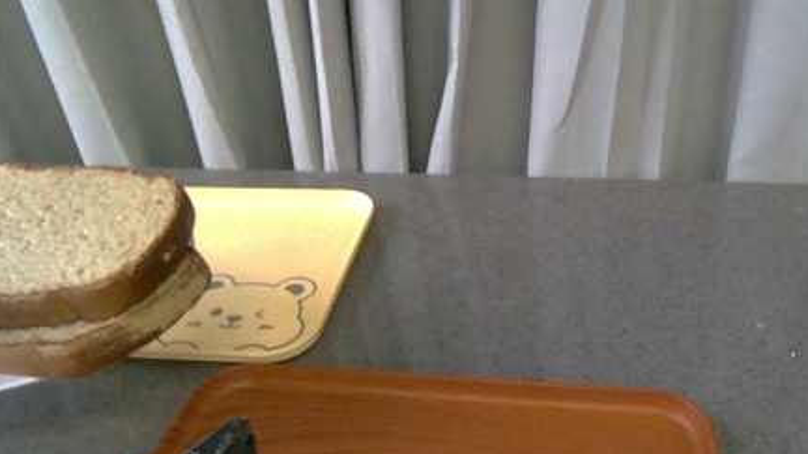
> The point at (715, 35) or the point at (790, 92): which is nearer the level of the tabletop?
The point at (790, 92) is lower.
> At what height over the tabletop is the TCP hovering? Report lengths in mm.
I'd estimate 241 mm.
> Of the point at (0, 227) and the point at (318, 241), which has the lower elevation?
It's the point at (318, 241).
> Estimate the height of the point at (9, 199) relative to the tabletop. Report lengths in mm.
It's 121 mm up.
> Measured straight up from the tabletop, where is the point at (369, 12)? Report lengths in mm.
It's 151 mm up.
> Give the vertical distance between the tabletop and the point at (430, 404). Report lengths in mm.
It's 0 mm up.
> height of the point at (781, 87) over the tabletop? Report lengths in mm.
Its height is 99 mm.
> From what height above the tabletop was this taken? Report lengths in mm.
It's 316 mm up.
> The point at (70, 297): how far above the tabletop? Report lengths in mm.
It's 110 mm up.
